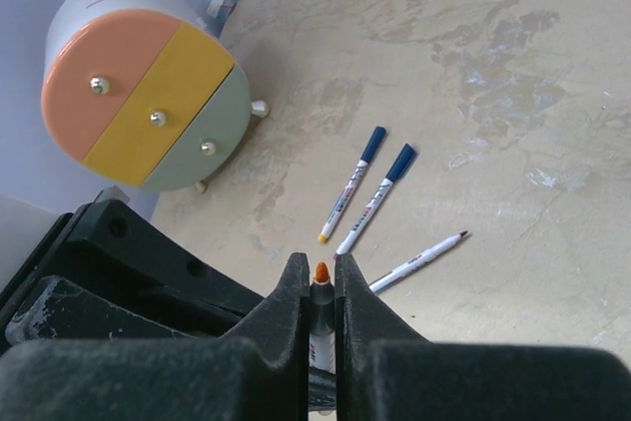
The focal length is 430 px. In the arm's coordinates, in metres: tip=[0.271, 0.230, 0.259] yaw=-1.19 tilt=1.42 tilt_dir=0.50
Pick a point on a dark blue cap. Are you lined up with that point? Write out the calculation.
Dark blue cap: at (407, 154)
Where the gripper would land if lowered straight down: (531, 358)
Error right in the image ≈ -0.073 m
Error up in the image ≈ 0.205 m
Image right, in the arm's axes = (cos(yaw), sin(yaw)) = (cos(-1.19), sin(-1.19)) = (0.372, -0.928)
Image up, in the arm's axes = (-sin(yaw), cos(yaw)) = (0.928, 0.372)
Move = error right × image right + error up × image up = -0.073 × (0.372, -0.928) + 0.205 × (0.928, 0.372) = (0.163, 0.144) m
Goal = tip + move = (0.271, 0.230) + (0.163, 0.144) = (0.434, 0.374) m
Length of the move = √(0.163² + 0.144²) = 0.217 m
Lined up (within 0.02 m)? 0.217 ≥ 0.02, so no
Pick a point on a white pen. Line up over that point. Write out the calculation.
White pen: at (419, 261)
Where the gripper would land if lowered straight down: (531, 358)
Error right in the image ≈ -0.077 m
Error up in the image ≈ 0.095 m
Image right, in the arm's axes = (cos(yaw), sin(yaw)) = (cos(-1.19), sin(-1.19)) = (0.372, -0.928)
Image up, in the arm's axes = (-sin(yaw), cos(yaw)) = (0.928, 0.372)
Move = error right × image right + error up × image up = -0.077 × (0.372, -0.928) + 0.095 × (0.928, 0.372) = (0.060, 0.107) m
Goal = tip + move = (0.271, 0.230) + (0.060, 0.107) = (0.331, 0.337) m
Length of the move = √(0.060² + 0.107²) = 0.123 m
Already lined up (within 0.02 m)? 0.123 ≥ 0.02, so no
